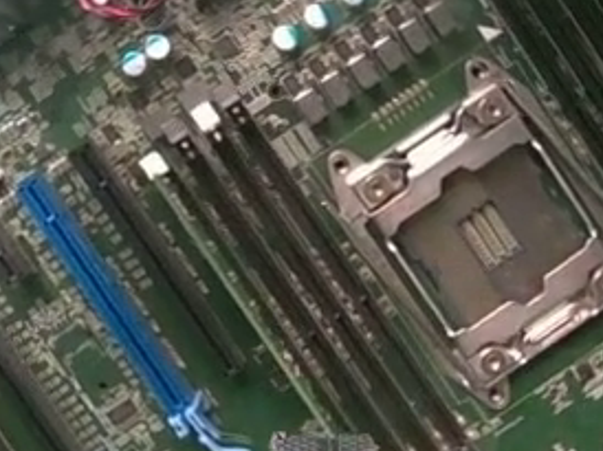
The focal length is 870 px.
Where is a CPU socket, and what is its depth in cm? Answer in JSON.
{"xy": [485, 210], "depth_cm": 29.6}
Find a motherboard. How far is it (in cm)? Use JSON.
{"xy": [410, 188], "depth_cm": 28.8}
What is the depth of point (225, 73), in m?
0.294
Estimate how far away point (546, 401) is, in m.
0.299
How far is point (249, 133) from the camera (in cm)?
28.8
